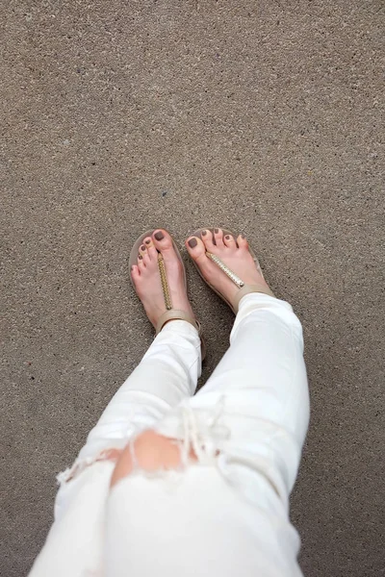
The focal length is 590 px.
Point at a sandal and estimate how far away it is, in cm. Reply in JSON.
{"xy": [166, 289], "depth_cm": 104.7}
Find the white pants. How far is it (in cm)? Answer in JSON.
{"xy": [205, 489], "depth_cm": 62.2}
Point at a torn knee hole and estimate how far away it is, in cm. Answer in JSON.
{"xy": [149, 455], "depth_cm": 64.9}
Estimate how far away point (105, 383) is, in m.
1.074
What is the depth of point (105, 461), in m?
0.715
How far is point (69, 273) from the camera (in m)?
1.045
